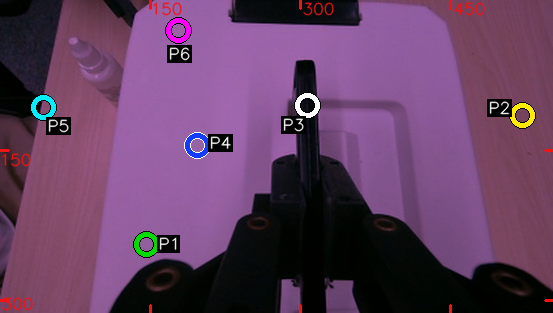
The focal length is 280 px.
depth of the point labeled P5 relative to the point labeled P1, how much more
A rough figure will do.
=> 6 inches
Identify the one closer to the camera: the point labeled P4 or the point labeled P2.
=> The point labeled P4
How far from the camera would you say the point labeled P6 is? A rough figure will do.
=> 6 inches
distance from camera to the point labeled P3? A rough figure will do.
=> 4 inches
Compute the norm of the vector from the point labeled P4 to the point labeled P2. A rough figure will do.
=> 15 inches
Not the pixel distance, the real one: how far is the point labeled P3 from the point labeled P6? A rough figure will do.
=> 4 inches
